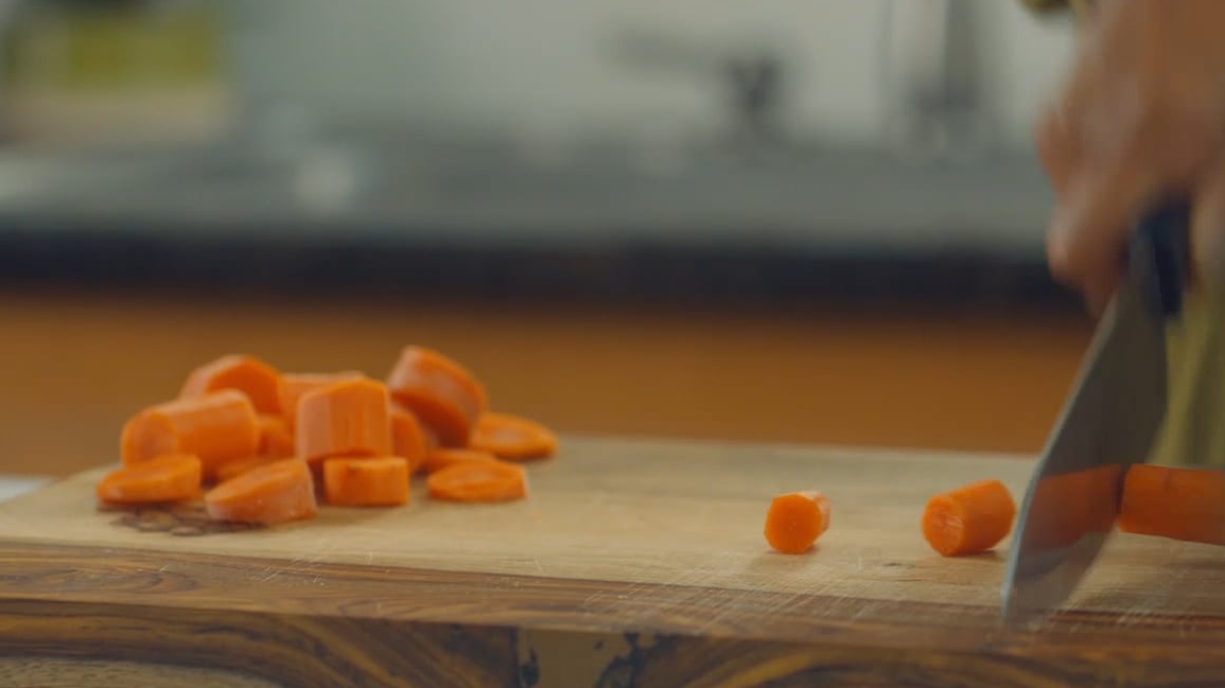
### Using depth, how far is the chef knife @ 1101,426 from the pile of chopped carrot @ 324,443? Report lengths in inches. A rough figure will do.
about 13 inches

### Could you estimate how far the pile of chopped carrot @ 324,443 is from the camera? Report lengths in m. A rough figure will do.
about 1.36 metres

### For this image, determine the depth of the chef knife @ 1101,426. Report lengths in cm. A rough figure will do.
about 124 centimetres

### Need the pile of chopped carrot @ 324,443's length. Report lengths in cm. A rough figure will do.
about 17 centimetres

